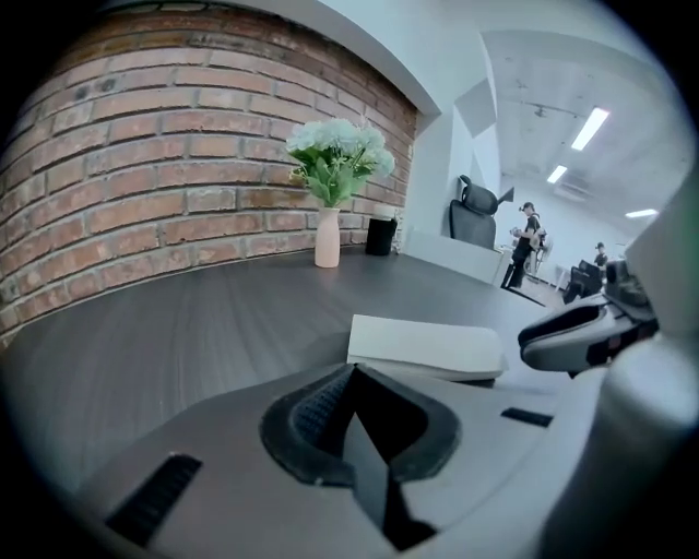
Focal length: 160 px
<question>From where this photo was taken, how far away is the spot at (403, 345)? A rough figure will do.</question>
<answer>Approximately 13 cm.</answer>
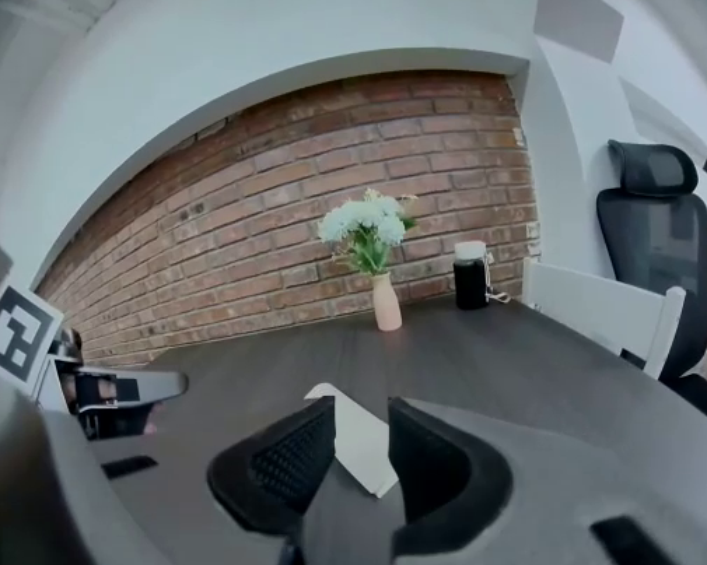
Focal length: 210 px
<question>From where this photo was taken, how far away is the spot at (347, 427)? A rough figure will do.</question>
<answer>Approximately 21 cm.</answer>
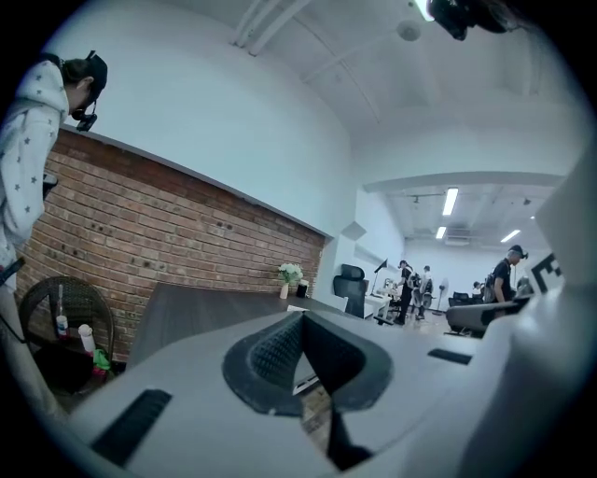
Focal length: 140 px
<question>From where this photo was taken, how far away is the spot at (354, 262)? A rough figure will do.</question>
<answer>Approximately 213 cm.</answer>
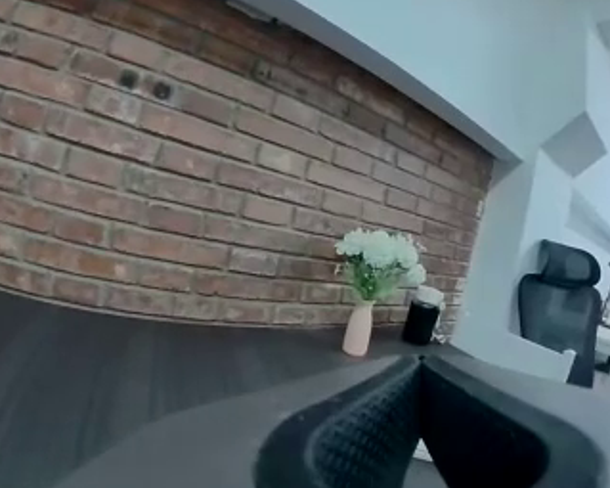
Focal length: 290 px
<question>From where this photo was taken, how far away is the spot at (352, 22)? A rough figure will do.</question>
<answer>Approximately 49 cm.</answer>
